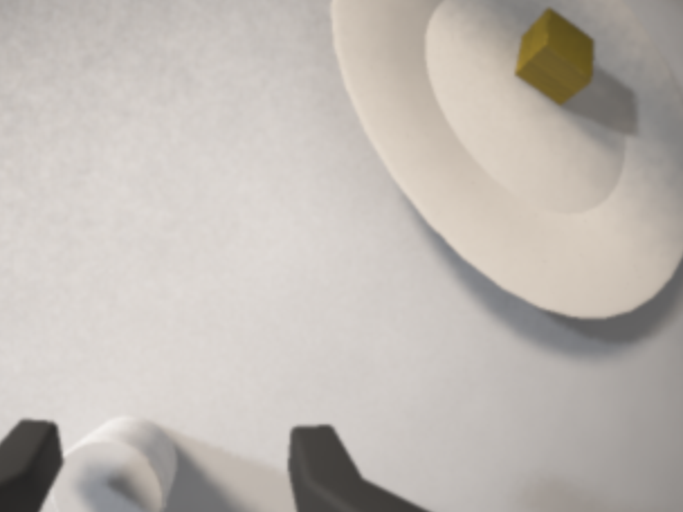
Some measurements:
Between the block at (x=556, y=57) and the cylinder at (x=115, y=481), which is further from where the shot was taken?
The block
how far apart the cylinder at (x=115, y=481) and the block at (x=556, y=57)
(Unit: millimeters)
209 mm
The point at (x=131, y=97) is how far from the camera? (Unit: millimeters)
154 mm
Estimate how far from the lens the plate at (x=493, y=135) is. (Unit: millimeters)
184 mm
Which sits further from the lens, the point at (x=250, y=452) or the point at (x=34, y=492)?
The point at (x=250, y=452)
Report the depth value at the point at (x=162, y=147). (Unit: millimeters)
154 mm
Distance from camera to the point at (x=639, y=364): does it exceed 300 mm?
No
